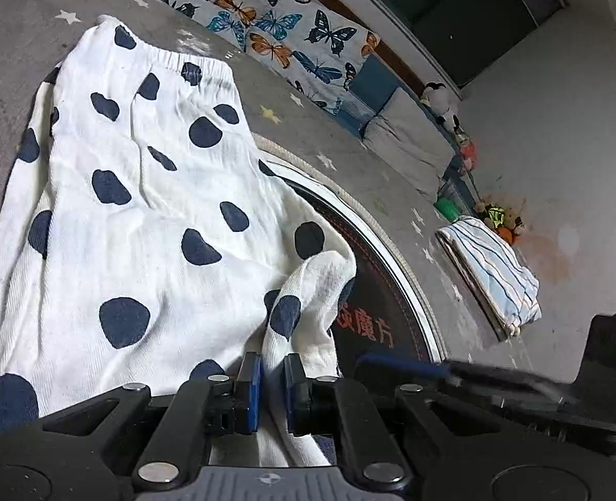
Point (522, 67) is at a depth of 96.2 in.
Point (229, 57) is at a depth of 15.4 in.
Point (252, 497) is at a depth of 2.1 in.
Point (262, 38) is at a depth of 60.7 in.
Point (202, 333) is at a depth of 5.6 in.
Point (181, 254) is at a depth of 6.1 in.
